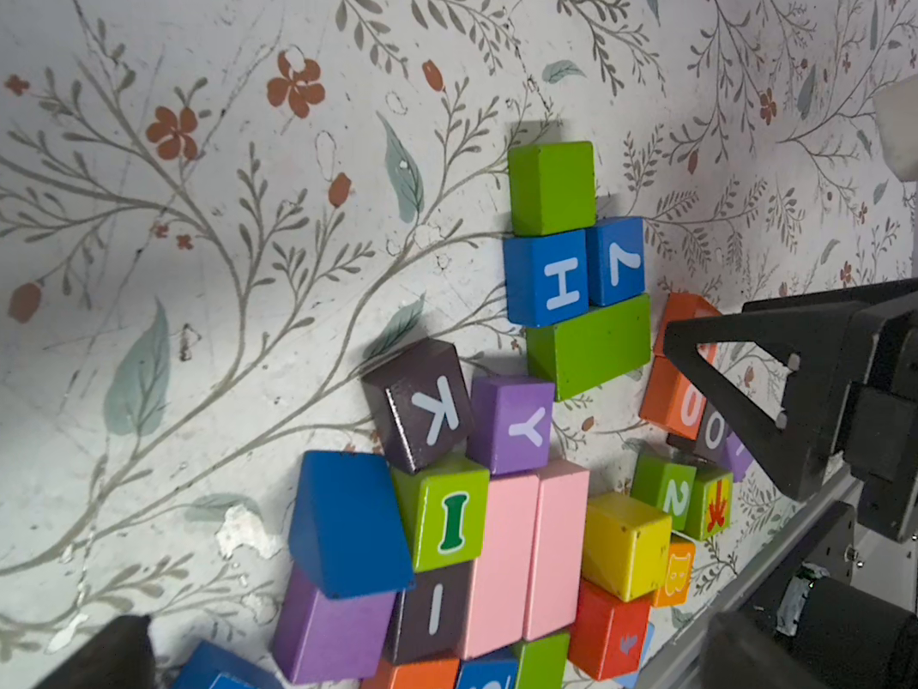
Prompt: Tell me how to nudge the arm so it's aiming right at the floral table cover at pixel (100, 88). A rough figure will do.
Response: left: 3 inches, then up: 3 inches

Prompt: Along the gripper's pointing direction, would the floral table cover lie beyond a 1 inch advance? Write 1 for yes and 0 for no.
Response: 1

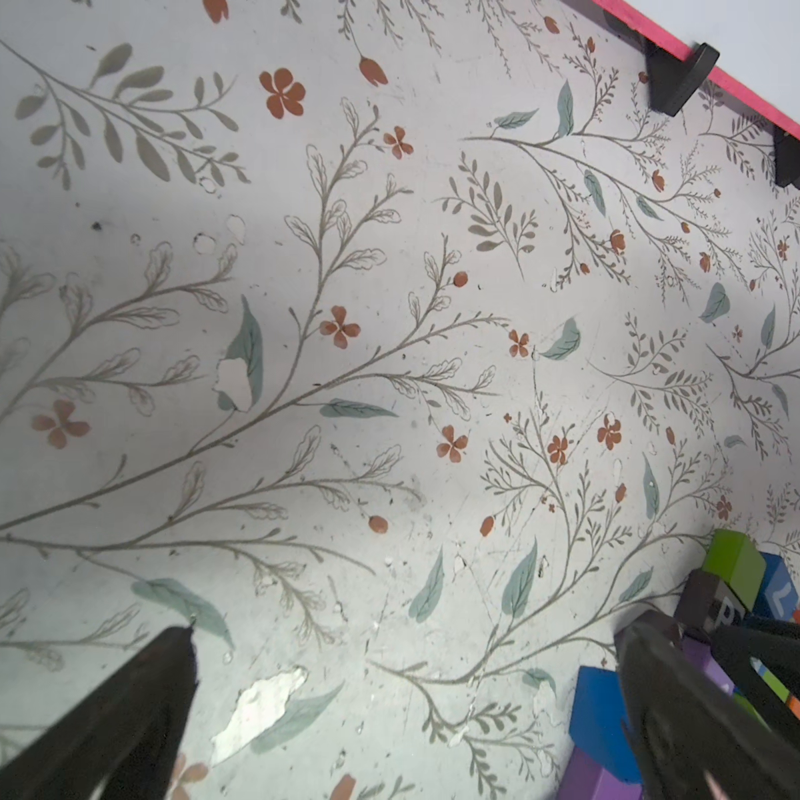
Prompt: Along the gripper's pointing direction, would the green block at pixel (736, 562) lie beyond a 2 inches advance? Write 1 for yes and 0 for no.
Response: 1

